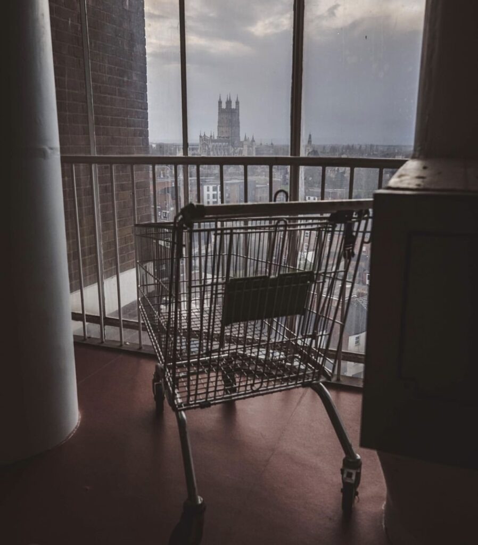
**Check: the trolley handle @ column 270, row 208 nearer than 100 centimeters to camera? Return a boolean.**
False

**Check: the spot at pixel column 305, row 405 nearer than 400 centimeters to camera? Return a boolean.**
True

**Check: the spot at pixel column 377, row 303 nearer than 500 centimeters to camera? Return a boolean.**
True

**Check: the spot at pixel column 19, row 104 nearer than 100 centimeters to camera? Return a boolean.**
False

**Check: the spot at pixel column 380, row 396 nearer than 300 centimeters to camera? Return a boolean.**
True

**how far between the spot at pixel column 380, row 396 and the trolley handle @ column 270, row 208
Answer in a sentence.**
The vector from the spot at pixel column 380, row 396 to the trolley handle @ column 270, row 208 has a length of 25.9 inches.

